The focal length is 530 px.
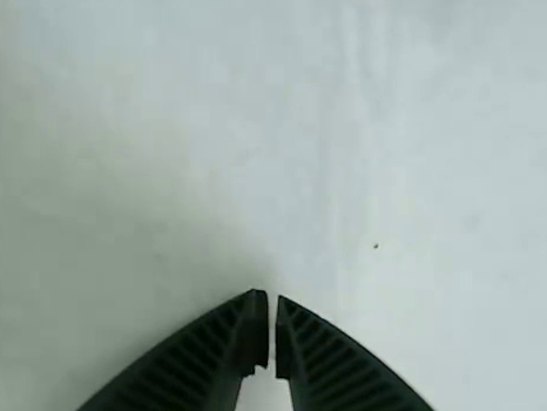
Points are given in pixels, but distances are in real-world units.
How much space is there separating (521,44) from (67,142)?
110 millimetres

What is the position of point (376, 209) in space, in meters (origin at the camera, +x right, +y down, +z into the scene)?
(0.025, 0.001, 0.129)

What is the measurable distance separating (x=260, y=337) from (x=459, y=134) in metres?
0.069

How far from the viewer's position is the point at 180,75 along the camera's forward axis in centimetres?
12.2

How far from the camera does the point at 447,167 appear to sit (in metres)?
0.131

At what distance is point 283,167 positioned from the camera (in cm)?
12.6

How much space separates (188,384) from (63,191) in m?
0.053

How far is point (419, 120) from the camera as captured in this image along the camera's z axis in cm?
12.9

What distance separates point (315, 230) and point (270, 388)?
4.0 centimetres

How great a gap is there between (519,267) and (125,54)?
0.109 meters

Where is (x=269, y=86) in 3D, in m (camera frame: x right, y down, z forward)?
(-0.001, -0.028, 0.125)

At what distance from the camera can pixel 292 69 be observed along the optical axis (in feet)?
0.410

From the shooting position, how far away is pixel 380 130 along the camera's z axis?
128 mm

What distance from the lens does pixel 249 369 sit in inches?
4.65

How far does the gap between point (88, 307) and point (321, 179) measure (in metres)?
0.062

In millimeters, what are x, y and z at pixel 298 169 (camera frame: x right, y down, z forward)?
(6, -9, 126)

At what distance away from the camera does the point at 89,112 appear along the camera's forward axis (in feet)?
0.395

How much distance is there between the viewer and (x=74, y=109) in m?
0.120
